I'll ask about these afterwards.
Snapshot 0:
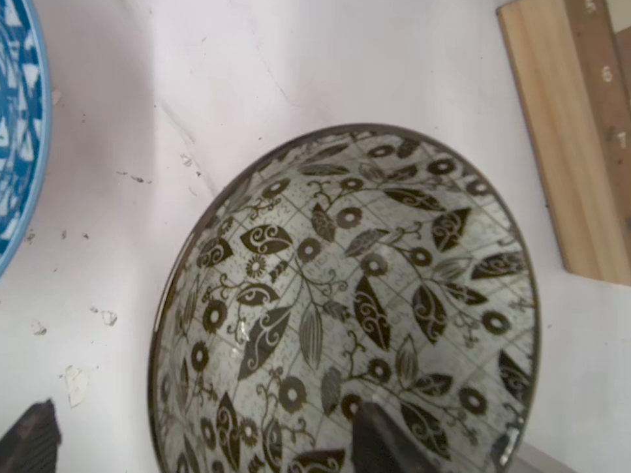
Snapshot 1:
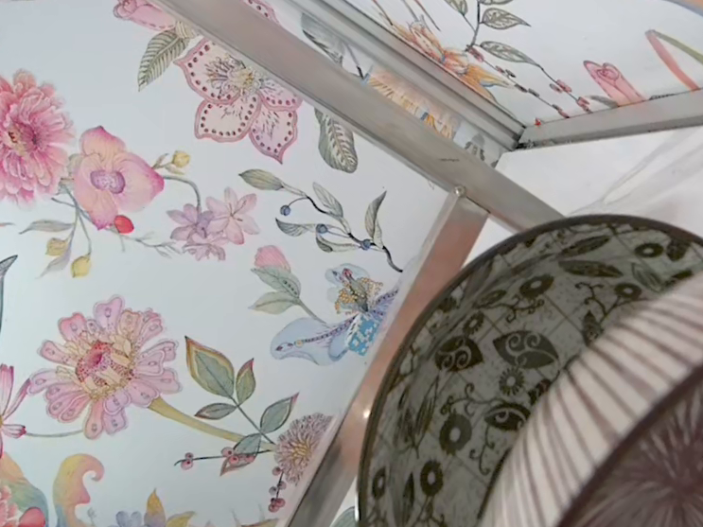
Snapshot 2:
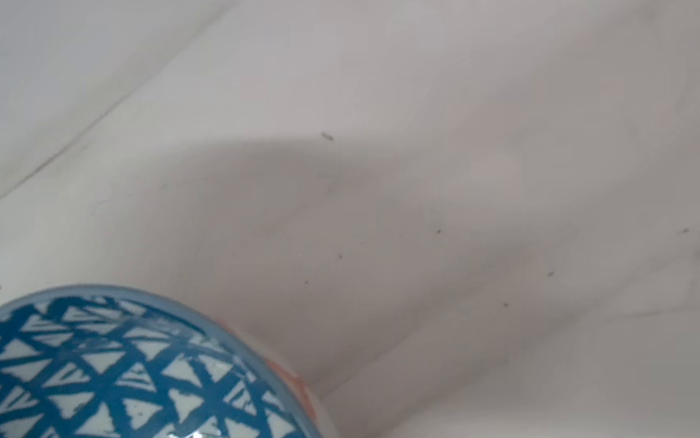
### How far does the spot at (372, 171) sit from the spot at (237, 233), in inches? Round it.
approx 2 in

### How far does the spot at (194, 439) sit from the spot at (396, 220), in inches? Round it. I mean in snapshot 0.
Roughly 4 in in a straight line.

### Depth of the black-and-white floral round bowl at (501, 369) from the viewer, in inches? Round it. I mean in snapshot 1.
About 7 in from the camera.

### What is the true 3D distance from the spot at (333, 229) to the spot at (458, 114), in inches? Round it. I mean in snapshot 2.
That's roughly 2 in.

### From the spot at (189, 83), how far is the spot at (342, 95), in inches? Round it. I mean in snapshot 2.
About 2 in, straight-line.

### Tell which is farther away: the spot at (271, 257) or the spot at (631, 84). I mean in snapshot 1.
The spot at (271, 257) is farther.

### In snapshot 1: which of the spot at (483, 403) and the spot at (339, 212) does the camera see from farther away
It would be the spot at (339, 212).

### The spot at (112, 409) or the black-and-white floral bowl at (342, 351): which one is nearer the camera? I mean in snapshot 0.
Looks like the spot at (112, 409).

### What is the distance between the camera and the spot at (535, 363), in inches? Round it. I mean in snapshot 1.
7 in from the camera.

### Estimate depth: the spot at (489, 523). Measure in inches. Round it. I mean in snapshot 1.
That's 3 in.

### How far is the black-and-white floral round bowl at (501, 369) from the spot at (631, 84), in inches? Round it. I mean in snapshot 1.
I'd say 15 in.

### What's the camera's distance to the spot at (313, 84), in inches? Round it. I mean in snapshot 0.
Somewhere near 7 in.

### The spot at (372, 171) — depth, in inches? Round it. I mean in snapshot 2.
6 in from the camera.

